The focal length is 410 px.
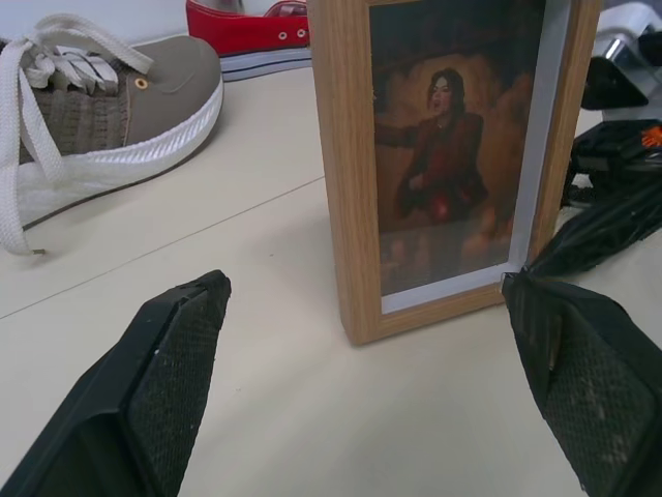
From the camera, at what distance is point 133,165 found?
0.324 m

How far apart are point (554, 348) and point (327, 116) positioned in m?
0.102

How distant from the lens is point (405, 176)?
0.528 ft

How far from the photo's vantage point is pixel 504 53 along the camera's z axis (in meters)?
0.149

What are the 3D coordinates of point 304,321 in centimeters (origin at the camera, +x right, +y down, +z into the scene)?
(-1.4, 3.7, 21.0)

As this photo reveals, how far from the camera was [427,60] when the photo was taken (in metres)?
0.141

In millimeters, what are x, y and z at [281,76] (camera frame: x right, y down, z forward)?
(-61, -215, 502)

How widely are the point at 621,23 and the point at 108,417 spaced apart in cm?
24.4

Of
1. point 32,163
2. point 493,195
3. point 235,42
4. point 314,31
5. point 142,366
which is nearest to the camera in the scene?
point 142,366

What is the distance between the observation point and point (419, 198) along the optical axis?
168 millimetres

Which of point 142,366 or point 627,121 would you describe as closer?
point 142,366

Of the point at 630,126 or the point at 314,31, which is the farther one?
the point at 630,126

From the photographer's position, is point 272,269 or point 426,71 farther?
point 272,269

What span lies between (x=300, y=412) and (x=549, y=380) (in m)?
0.116

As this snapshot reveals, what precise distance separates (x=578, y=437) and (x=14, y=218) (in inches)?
11.67

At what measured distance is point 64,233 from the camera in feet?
0.938

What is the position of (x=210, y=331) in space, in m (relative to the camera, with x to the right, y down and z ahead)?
(-0.027, 0.018, 0.091)

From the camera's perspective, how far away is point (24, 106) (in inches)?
10.09

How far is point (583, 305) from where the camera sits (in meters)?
0.073

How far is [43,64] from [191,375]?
0.293 meters

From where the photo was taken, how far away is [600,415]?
0.215 feet

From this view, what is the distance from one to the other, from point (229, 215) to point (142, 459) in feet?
0.797

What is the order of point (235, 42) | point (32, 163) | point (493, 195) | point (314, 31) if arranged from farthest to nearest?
point (235, 42) > point (32, 163) > point (493, 195) > point (314, 31)
